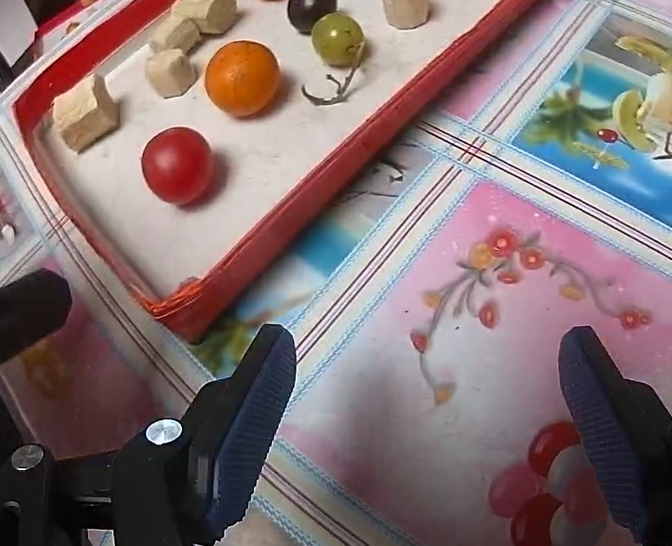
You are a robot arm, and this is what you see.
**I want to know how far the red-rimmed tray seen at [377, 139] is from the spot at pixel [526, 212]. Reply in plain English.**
From the red-rimmed tray seen at [377, 139] to the spot at pixel [526, 212] it is 6.3 cm.

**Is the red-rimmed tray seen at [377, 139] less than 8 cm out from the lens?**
No

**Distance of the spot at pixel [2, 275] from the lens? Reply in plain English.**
The spot at pixel [2, 275] lies at roughly 21.8 cm from the camera.

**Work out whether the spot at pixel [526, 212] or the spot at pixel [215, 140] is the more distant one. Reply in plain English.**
Of the two, the spot at pixel [526, 212] and the spot at pixel [215, 140], the farther is the spot at pixel [215, 140].

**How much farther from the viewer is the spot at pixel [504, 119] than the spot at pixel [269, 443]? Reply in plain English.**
Depth-wise, the spot at pixel [504, 119] exceeds the spot at pixel [269, 443] by 10.0 cm.

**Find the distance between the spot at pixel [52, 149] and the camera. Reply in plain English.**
The spot at pixel [52, 149] sits 25.2 cm from the camera.

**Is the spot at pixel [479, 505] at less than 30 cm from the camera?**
Yes

